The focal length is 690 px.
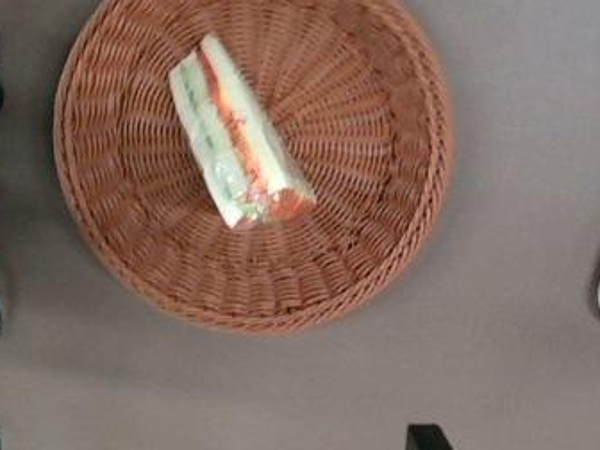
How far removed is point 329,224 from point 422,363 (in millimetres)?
155

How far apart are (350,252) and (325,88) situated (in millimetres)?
132

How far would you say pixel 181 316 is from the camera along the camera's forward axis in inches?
21.59

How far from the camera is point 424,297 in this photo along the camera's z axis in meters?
0.595

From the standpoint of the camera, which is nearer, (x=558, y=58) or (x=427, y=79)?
(x=427, y=79)

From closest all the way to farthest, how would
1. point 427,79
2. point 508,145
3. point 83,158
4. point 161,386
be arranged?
1. point 427,79
2. point 83,158
3. point 508,145
4. point 161,386

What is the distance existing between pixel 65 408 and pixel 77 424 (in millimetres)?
19

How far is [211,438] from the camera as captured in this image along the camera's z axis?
2.099 ft

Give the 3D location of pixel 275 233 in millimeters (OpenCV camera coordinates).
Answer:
(-20, 6, 569)

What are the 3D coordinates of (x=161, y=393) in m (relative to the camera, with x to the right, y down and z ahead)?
(-0.125, 0.152, 0.629)

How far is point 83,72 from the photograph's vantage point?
1.623ft

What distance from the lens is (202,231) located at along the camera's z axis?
0.570 m

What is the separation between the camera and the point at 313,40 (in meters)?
0.520

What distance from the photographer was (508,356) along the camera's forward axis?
1.991 ft

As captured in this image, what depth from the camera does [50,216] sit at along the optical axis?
1.919 ft

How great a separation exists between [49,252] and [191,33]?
228mm

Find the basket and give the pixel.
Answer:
(254, 136)

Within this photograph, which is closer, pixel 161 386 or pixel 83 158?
pixel 83 158
